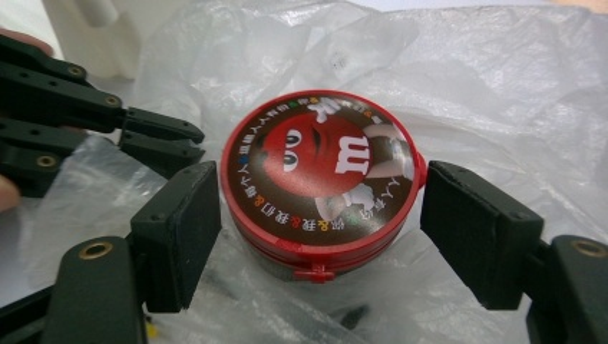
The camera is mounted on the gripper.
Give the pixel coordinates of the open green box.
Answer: I don't see an open green box.
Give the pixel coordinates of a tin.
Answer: x=320, y=165
